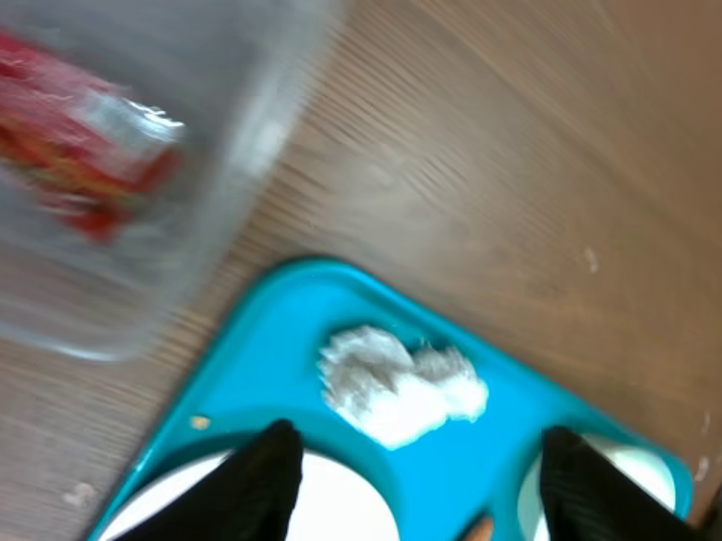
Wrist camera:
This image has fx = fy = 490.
Prompt: What move do the gripper fingers need, in their own frame, to reach the smaller plate seen at (342, 511)? Answer in a sentence.
Response: Seen from the gripper's frame, the fingertips reach the smaller plate seen at (342, 511) by moving 5.4 cm to the left, 21.6 cm down and 15.1 cm forward.

Prompt: How far in front of the end effector tip, along its axis, is the teal tray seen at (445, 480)? Answer in a sentence.
Response: The approach depth from the fingertips to the teal tray is about 18.0 cm.

Prompt: To line the hand up with the teal tray, how far left or right, and how far up or down? Answer in a sentence.
Response: Aiming the tool tip at the teal tray without moving forward requires 1.7 cm to the right and 21.9 cm down.

